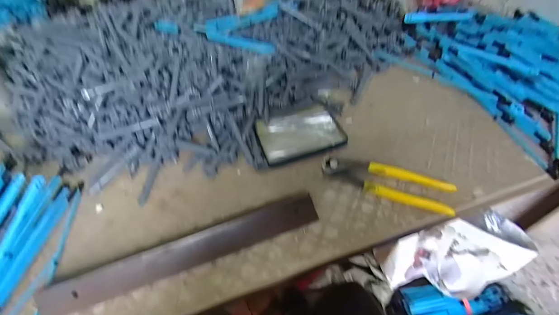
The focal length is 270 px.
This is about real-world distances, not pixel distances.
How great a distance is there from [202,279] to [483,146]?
416 millimetres

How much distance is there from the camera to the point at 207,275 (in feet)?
1.024

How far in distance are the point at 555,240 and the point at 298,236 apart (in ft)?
2.229

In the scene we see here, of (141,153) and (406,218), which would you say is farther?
(141,153)

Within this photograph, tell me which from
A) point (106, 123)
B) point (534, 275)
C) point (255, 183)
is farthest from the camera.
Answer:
point (534, 275)

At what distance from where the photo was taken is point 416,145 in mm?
412

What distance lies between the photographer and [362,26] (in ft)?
1.813

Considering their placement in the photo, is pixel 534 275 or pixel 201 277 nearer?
pixel 201 277

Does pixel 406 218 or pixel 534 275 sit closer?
pixel 406 218

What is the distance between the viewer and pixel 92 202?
0.385 m

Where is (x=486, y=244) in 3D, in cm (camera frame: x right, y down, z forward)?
(44.4, 18.6, 58.7)

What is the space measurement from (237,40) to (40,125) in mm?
376

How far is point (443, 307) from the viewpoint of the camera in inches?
29.57

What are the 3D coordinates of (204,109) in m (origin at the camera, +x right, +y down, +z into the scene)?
(-0.118, -0.075, 0.431)

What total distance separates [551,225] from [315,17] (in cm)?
72.1

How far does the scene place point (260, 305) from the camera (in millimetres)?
962

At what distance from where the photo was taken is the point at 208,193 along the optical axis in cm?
38.7

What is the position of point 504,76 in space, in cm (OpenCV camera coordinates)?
(35.8, -12.9, 43.6)

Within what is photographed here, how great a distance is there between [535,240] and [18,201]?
3.360ft

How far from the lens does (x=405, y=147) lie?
1.346 feet

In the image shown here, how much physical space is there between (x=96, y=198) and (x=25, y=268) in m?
0.106

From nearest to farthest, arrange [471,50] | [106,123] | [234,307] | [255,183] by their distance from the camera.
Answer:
[255,183] → [106,123] → [471,50] → [234,307]

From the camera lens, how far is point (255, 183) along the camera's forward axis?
0.390 m
